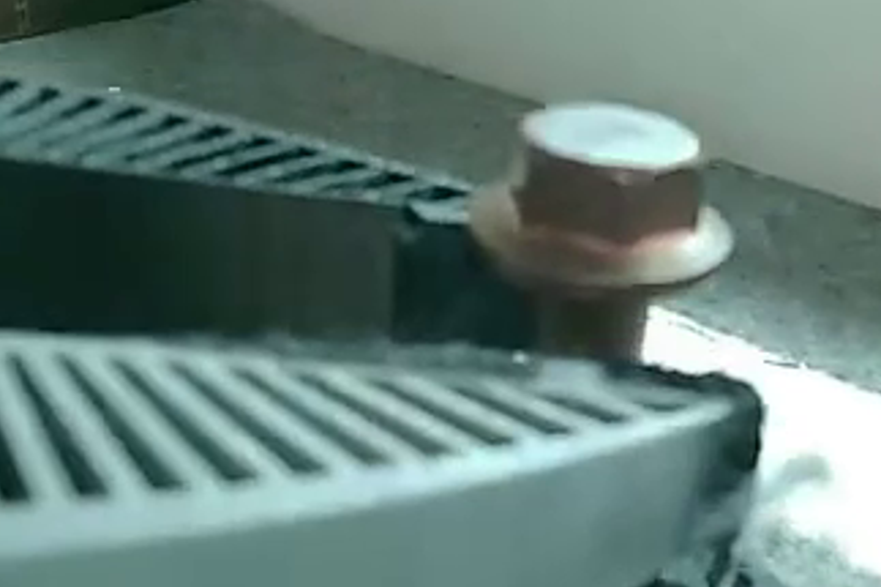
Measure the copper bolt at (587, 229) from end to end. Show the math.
Actual span ≈ 1.9 cm
Edge pixels: (532, 289), (683, 128)
Apparent span = √((683 - 532)² + (289 - 128)²) = 221 px
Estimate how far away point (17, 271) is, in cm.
10.1
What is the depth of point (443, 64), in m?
0.663
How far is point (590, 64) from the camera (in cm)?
59.9
